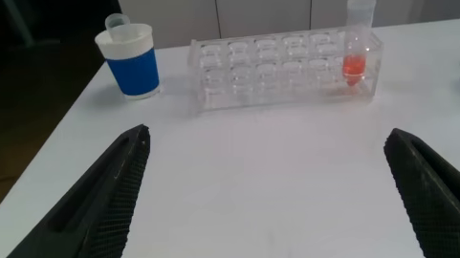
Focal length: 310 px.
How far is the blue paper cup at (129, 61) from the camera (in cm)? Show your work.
True size ≈ 6.6 cm
Opposite edges: (108, 65), (155, 58)
Apparent size = sqrt((155 - 108)^2 + (65 - 58)^2) = 48 px
Depth = focal length * true size / apparent size = 310 * 6.6 / 48 = 42.6 cm
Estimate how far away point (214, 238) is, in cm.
26.9
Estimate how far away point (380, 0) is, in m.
1.11
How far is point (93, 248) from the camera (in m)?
0.07
